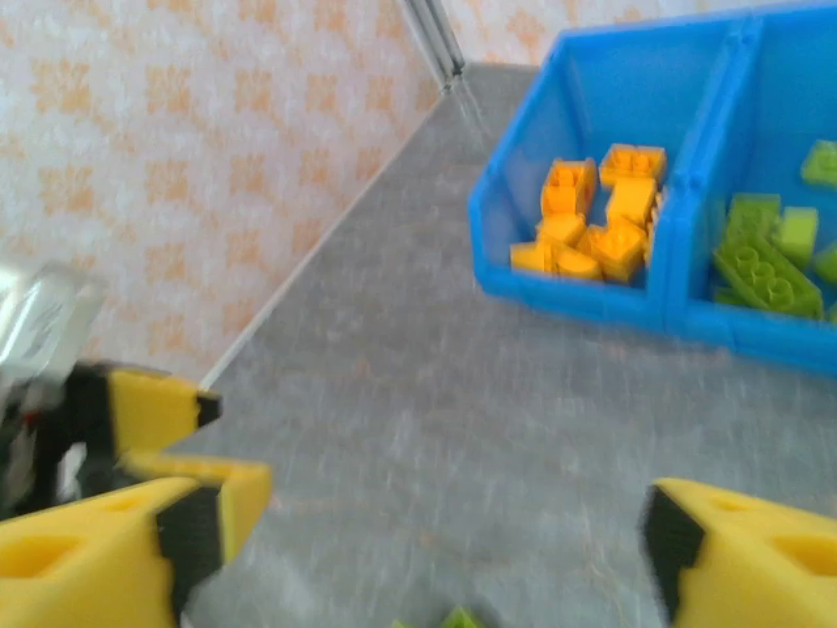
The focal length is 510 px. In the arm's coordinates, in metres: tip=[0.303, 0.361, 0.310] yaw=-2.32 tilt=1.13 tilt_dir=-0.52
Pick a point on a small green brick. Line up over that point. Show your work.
Small green brick: pixel (794, 236)
Where the gripper would land: (634, 620)
Offset right in the image ≈ 0.164 m
Offset up in the image ≈ 0.220 m
Image right, in the arm's axes = (cos(yaw), sin(yaw)) = (cos(-2.32), sin(-2.32)) = (-0.681, -0.732)
Image up, in the arm's axes = (-sin(yaw), cos(yaw)) = (0.732, -0.681)
Move = offset right × image right + offset up × image up = 0.164 × (-0.681, -0.732) + 0.220 × (0.732, -0.681) = (0.049, -0.270) m
Target = tip + move = (0.303, 0.361) + (0.049, -0.270) = (0.352, 0.091) m
Distance to move = √(0.049² + (-0.270)²) = 0.274 m
Lined up before the move (within 0.02 m)? 0.274 ≥ 0.02, so no
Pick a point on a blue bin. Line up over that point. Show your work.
Blue bin: pixel (730, 90)
Where the gripper would land: (634, 620)
Offset right in the image ≈ 0.147 m
Offset up in the image ≈ 0.297 m
Image right, in the arm's axes = (cos(yaw), sin(yaw)) = (cos(-2.32), sin(-2.32)) = (-0.681, -0.732)
Image up, in the arm's axes = (-sin(yaw), cos(yaw)) = (0.732, -0.681)
Move = offset right × image right + offset up × image up = 0.147 × (-0.681, -0.732) + 0.297 × (0.732, -0.681) = (0.117, -0.310) m
Target = tip + move = (0.303, 0.361) + (0.117, -0.310) = (0.420, 0.051) m
Distance to move = √(0.117² + (-0.310)²) = 0.331 m
Lined up before the move (within 0.02 m)? 0.331 ≥ 0.02, so no
